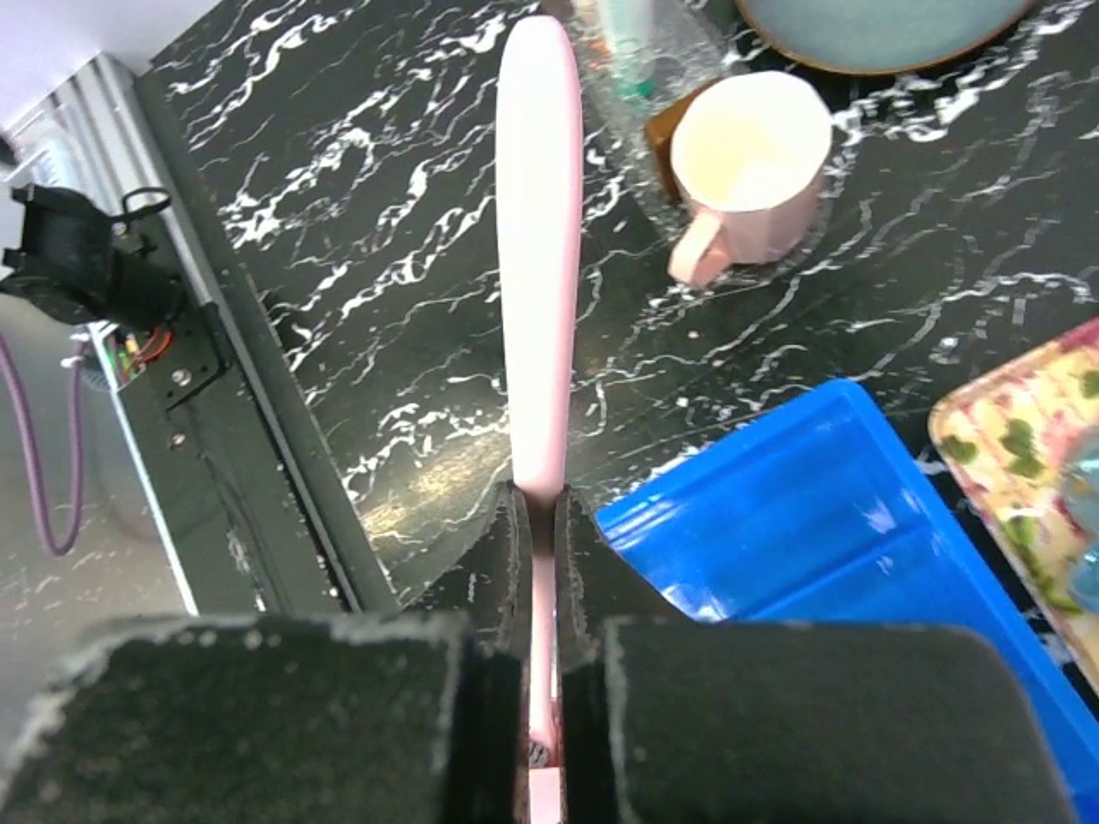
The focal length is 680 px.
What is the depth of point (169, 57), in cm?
67.5
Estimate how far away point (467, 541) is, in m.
0.497
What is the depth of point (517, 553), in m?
0.104
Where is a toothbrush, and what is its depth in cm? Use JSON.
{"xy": [540, 133], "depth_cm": 10.7}
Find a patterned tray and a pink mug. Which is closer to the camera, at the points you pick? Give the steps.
Patterned tray: pixel (1005, 433), depth: about 40.8 cm
Pink mug: pixel (752, 136), depth: about 36.7 cm
Depths: 36.7 < 40.8
Closer: pink mug
